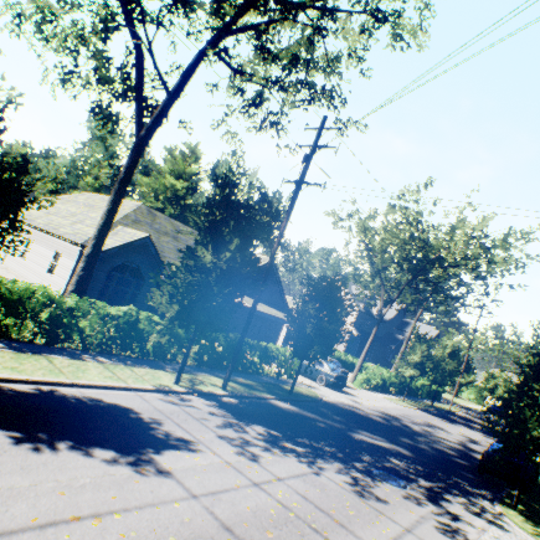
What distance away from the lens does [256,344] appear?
21.2m

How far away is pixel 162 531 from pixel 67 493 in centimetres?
159

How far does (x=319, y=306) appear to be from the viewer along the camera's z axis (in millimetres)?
19250

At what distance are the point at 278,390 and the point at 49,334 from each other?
10352 mm

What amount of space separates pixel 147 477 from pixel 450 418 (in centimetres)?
3273

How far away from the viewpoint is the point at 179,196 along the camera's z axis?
6513 cm

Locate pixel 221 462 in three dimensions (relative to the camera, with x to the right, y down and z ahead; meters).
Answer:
(-1.10, 4.52, 9.25)

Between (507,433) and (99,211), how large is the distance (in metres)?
28.8

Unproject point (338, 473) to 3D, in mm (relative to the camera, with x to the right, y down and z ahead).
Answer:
(1975, 5841, 11018)

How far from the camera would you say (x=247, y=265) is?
14454 mm

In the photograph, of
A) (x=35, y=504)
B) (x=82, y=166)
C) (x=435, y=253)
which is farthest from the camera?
(x=82, y=166)

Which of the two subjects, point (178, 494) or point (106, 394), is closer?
point (178, 494)

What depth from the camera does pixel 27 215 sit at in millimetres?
31865

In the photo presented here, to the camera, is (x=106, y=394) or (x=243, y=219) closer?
(x=106, y=394)

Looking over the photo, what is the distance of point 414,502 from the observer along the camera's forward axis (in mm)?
10743

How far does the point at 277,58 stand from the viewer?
59.4 ft

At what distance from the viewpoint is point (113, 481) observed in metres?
7.06

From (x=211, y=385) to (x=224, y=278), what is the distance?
474 centimetres

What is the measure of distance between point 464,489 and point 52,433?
532 inches

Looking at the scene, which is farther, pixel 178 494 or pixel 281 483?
pixel 281 483

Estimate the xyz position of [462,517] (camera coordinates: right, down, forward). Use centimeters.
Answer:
(557, 717, 1083)

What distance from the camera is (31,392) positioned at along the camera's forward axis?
9719 mm

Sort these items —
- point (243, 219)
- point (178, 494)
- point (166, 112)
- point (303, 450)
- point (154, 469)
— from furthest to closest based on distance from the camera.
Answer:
point (166, 112) > point (243, 219) > point (303, 450) > point (154, 469) > point (178, 494)
